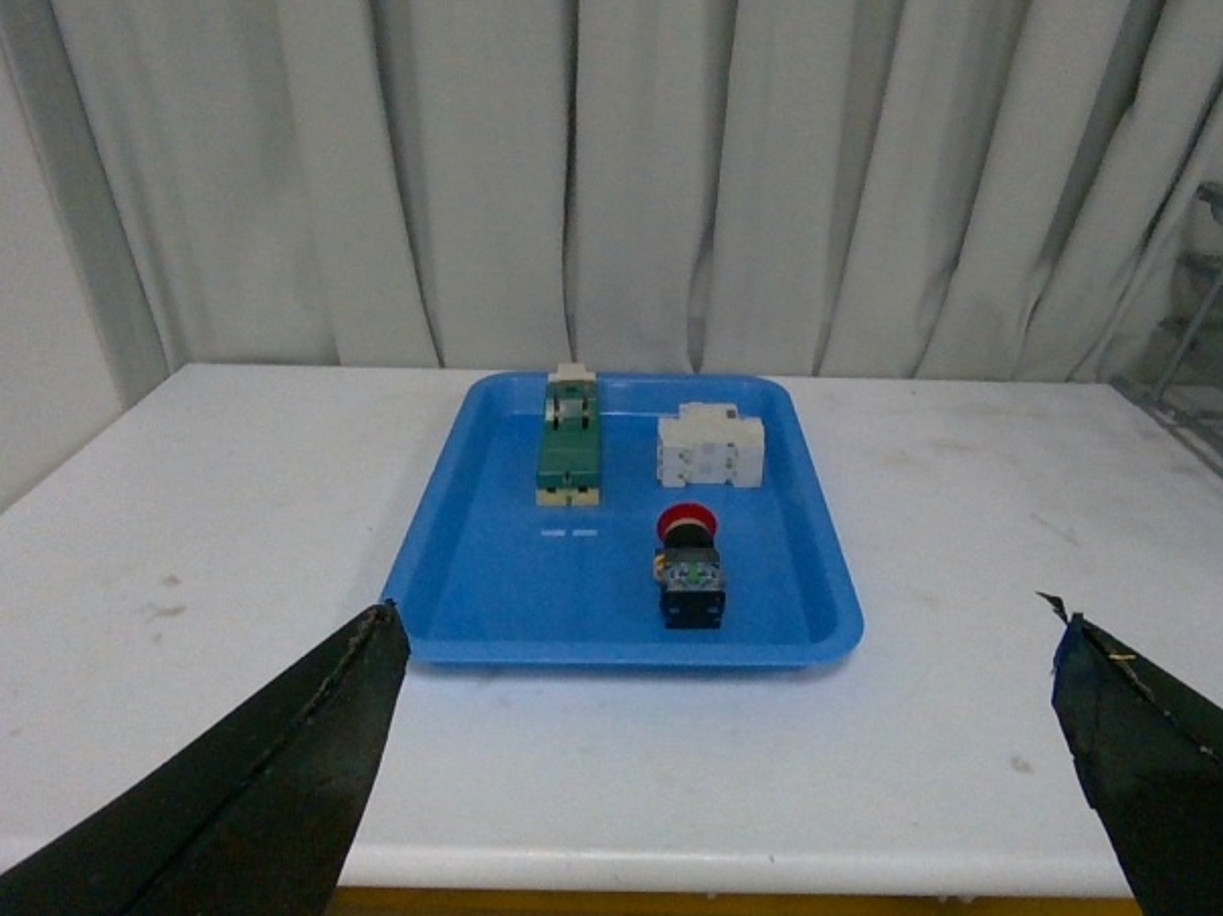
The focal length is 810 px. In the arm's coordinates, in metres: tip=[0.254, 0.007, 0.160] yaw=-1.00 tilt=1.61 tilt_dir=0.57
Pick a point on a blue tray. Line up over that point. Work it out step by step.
Blue tray: pixel (500, 577)
Spot straight below the gripper: below the picture
Gap right in the picture ≈ -0.094 m
Gap up in the picture ≈ 0.324 m
Picture right, in the arm's axes = (cos(yaw), sin(yaw)) = (cos(-1.00), sin(-1.00)) = (0.540, -0.841)
Picture up, in the arm's axes = (-sin(yaw), cos(yaw)) = (0.841, 0.540)
Move = gap right * picture right + gap up * picture up = -0.094 * (0.540, -0.841) + 0.324 * (0.841, 0.540) = (0.222, 0.254) m
New position = tip + move = (0.254, 0.007) + (0.222, 0.254) = (0.476, 0.261) m
Distance to move = sqrt(0.222^2 + 0.254^2) = 0.337 m
Lined up before the move (within 0.02 m)? 0.337 >= 0.02, so no
